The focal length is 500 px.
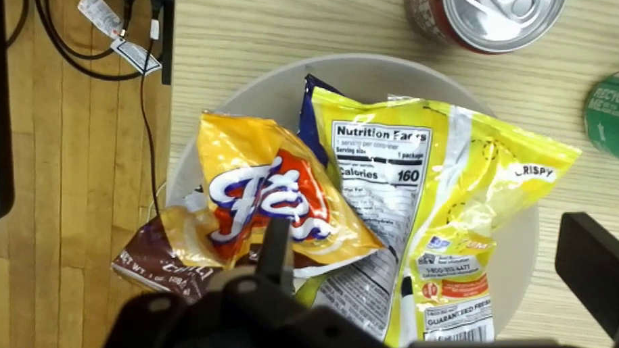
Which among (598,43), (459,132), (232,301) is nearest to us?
(232,301)

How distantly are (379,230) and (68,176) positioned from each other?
1.133m

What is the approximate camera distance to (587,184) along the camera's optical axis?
33.7 centimetres

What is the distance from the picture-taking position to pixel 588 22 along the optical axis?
0.307 meters

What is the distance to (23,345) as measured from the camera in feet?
4.395

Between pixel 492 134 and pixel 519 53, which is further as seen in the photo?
pixel 519 53

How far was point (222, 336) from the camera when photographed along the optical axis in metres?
0.113

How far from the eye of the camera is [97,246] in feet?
4.108

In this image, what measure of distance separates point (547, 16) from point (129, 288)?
127.9 cm

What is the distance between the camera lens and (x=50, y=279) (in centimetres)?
127.9

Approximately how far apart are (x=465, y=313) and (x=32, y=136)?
1.168 metres

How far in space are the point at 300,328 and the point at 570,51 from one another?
298 mm

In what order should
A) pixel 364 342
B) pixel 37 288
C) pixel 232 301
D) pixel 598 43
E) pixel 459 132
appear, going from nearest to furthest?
pixel 364 342
pixel 232 301
pixel 459 132
pixel 598 43
pixel 37 288

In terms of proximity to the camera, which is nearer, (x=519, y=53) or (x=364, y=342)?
(x=364, y=342)

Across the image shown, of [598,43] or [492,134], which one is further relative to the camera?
[598,43]

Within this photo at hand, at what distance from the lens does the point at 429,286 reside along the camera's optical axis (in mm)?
242

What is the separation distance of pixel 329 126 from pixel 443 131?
0.051 metres

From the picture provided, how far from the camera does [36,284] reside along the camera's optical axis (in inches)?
50.50

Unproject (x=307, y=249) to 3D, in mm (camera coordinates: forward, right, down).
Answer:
(219, -1, 34)

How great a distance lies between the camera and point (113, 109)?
3.749ft

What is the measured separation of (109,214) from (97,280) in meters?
0.191

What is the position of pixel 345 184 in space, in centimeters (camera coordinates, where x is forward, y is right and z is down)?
(23.0, 1.7, 0.5)

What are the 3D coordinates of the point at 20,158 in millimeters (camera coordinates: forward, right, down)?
(1180, -667, -35)
